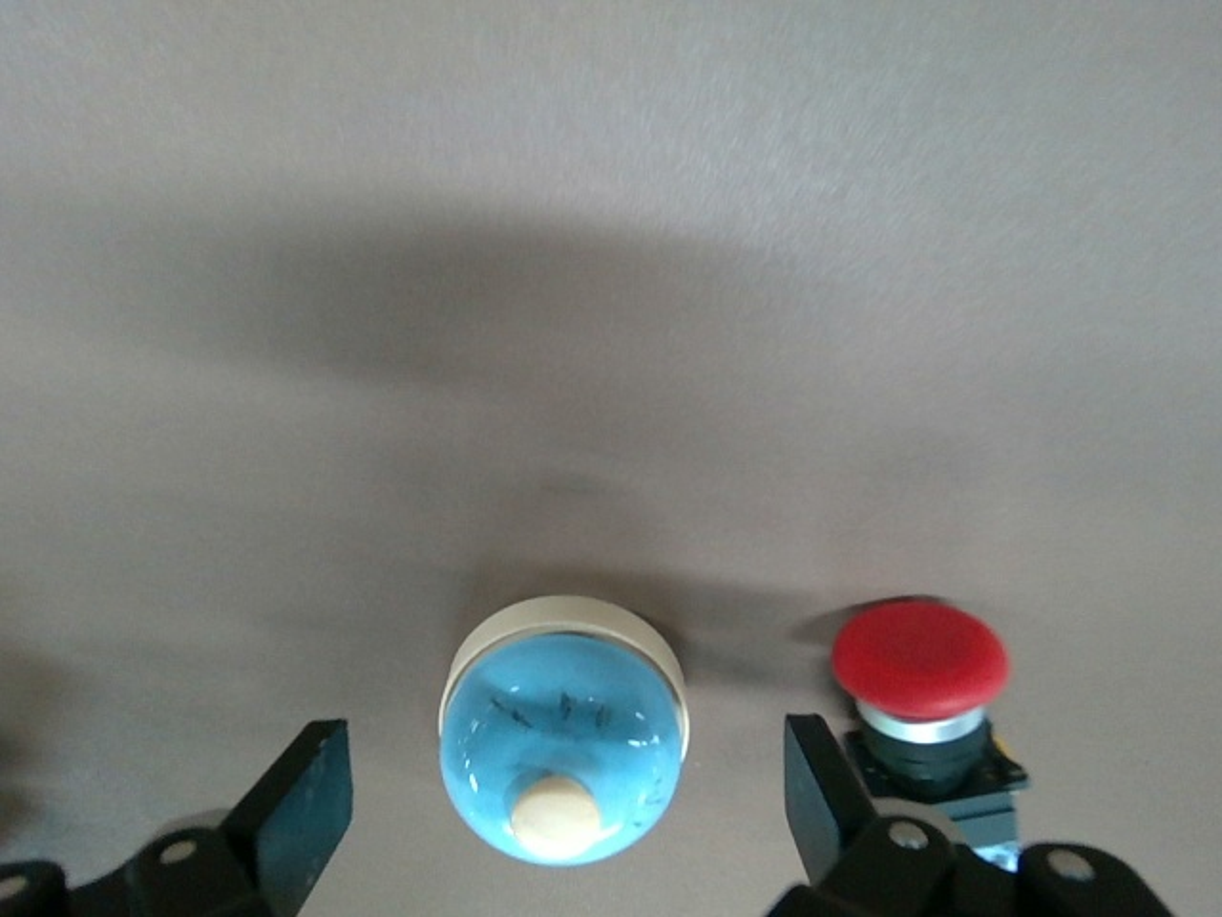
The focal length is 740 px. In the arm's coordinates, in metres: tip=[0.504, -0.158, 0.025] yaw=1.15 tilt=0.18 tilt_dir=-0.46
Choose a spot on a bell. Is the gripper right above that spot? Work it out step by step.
Bell: at (566, 753)
Where the gripper would land: (566, 730)
Error right in the image ≈ 0.000 m
Error up in the image ≈ -0.001 m
Image right, in the arm's axes = (cos(yaw), sin(yaw)) = (cos(1.15), sin(1.15)) = (0.408, 0.913)
Image up, in the arm's axes = (-sin(yaw), cos(yaw)) = (-0.913, 0.408)
Move = error right * image right + error up * image up = 0.000 * (0.408, 0.913) + (-0.001) * (-0.913, 0.408) = (0.001, 0.000) m
Target = tip + move = (0.504, -0.158) + (0.001, 0.000) = (0.505, -0.158) m
Distance to move = sqrt(0.001^2 + 0.000^2) = 0.001 m
Lined up (within 0.02 m)? 0.001 < 0.02, so yes
